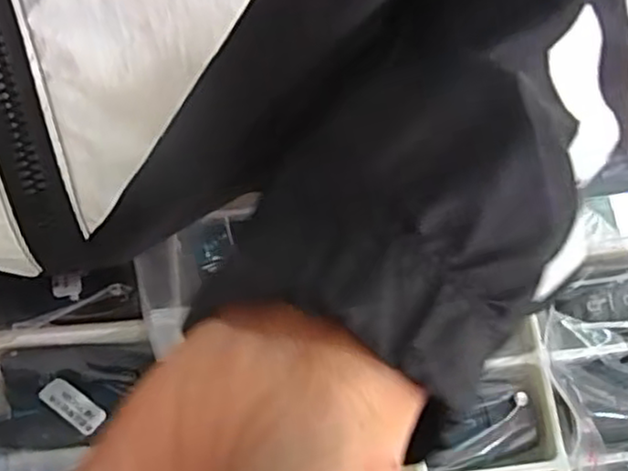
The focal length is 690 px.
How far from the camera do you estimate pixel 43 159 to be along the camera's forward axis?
7.15 inches

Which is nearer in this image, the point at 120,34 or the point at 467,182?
the point at 467,182

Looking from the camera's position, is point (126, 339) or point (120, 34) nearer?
point (120, 34)

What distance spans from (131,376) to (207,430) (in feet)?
0.432

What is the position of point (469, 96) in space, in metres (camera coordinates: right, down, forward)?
(0.035, -0.030, 0.161)

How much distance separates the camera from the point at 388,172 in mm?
155

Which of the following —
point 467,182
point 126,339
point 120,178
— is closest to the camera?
point 467,182

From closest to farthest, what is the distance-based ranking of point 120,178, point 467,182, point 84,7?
point 467,182, point 84,7, point 120,178

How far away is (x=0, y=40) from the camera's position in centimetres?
17.1

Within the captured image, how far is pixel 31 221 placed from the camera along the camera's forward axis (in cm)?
18.8

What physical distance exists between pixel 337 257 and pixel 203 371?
3.6 centimetres

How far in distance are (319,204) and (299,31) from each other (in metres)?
0.045

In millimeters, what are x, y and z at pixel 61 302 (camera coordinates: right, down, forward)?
(-95, 26, 257)

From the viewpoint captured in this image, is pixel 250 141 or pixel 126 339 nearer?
pixel 250 141

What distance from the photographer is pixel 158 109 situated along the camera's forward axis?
0.596ft

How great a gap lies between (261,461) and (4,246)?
10.8 centimetres

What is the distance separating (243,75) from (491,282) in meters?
0.079

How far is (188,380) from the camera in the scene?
13.9cm

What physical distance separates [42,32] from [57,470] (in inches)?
5.76

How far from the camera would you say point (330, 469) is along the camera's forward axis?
0.118 meters

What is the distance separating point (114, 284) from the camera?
265 millimetres

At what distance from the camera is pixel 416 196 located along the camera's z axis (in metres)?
0.149

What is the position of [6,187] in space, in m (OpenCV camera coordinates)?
(-0.080, -0.012, 0.182)
